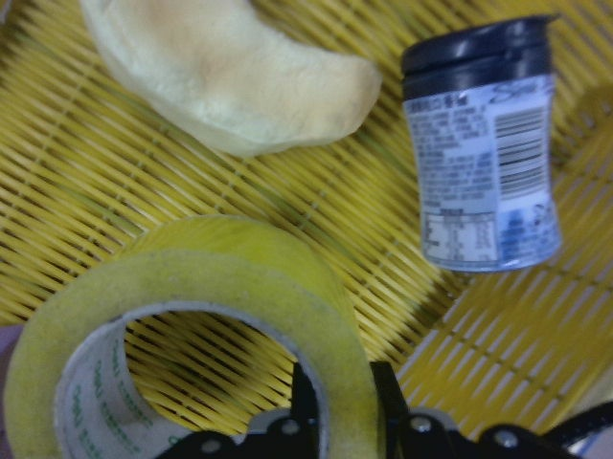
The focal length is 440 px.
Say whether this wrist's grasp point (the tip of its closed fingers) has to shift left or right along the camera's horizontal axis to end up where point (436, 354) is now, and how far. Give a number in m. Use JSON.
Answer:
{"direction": "right", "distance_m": 0.046}

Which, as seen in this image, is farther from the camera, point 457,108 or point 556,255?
point 556,255

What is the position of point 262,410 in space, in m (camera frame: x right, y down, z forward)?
(-0.023, 0.087, 0.209)

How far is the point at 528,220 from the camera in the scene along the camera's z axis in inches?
5.69

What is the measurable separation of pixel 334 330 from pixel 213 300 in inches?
1.36

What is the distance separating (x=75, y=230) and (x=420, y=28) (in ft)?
0.54

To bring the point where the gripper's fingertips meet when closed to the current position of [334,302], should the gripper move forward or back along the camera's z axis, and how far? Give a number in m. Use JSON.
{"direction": "back", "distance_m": 0.029}

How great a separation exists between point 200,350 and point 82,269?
0.204 ft

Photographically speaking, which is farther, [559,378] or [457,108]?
[559,378]

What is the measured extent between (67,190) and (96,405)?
85mm

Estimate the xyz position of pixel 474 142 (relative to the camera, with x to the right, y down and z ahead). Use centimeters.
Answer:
(5.1, -2.6, 14.0)

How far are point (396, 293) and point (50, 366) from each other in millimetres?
136

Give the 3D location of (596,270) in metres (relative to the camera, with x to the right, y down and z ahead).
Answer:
(0.104, 0.016, 0.162)

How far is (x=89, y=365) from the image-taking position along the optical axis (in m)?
0.15

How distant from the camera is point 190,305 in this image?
12.0 centimetres

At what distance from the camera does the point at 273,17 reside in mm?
168

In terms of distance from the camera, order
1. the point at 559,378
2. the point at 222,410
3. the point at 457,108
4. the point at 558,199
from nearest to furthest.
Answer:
1. the point at 457,108
2. the point at 559,378
3. the point at 558,199
4. the point at 222,410

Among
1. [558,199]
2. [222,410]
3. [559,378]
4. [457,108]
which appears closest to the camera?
[457,108]

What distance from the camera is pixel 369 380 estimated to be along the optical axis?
127mm

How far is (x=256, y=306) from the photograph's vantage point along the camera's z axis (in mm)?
121

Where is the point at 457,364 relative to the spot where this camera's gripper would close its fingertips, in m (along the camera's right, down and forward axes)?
(0.052, 0.000, 0.033)

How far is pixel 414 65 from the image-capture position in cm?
14.5

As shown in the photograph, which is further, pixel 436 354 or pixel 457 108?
pixel 436 354

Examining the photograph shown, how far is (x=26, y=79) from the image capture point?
0.17m

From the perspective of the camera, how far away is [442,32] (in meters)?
0.17

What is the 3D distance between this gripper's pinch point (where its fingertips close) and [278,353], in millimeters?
51

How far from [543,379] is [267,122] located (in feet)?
0.45
